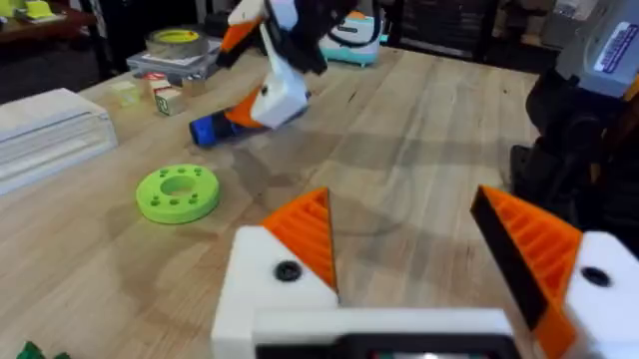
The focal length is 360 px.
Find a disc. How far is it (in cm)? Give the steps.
Position in the image: (179, 192)
Edges: (135, 193), (219, 193)
Size in pixels = 219 - 135 = 84 px
Physical size ~ 8.9 cm
Distance from the camera = focal length * physical size / size in pixels = 360 * 8.9 / 84 = 38.1 cm
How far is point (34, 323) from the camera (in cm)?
29.1
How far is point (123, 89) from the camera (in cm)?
57.2
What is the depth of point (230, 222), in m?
0.395
